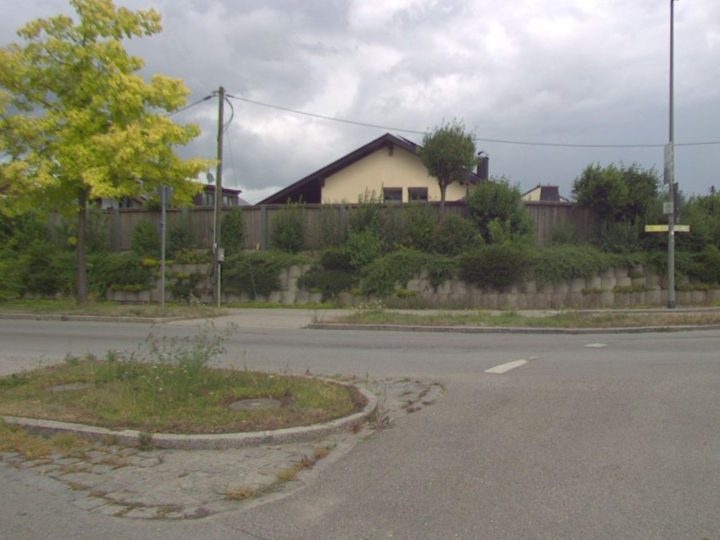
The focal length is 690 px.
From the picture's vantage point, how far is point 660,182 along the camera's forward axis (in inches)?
826

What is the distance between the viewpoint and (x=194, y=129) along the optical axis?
17084 millimetres

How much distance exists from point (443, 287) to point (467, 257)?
1073mm

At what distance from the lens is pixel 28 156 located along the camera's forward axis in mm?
16345

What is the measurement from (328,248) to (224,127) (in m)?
5.00

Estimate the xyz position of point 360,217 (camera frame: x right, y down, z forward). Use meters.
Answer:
(0.07, -1.63, 22.18)

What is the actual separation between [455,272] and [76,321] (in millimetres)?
9439

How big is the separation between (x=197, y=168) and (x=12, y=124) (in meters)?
4.00

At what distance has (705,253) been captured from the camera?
1917 cm

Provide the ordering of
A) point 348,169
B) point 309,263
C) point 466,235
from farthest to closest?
point 348,169 → point 309,263 → point 466,235

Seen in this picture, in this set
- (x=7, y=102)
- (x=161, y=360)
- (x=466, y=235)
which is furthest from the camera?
(x=466, y=235)

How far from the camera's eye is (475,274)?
61.9ft

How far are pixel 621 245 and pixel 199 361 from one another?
1433 cm

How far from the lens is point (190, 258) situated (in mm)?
23378

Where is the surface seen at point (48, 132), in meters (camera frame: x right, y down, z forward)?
(-7.12, -3.12, 17.15)

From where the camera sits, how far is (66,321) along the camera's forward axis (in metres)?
15.0

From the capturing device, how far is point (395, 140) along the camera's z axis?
3909cm

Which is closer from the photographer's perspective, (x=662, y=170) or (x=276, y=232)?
(x=662, y=170)

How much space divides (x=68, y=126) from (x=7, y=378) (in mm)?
11501

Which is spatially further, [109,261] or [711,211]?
[109,261]

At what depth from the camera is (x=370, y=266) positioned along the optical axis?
20378mm

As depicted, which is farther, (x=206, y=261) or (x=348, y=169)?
(x=348, y=169)

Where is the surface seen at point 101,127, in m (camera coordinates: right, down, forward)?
(-5.96, -3.27, 17.19)
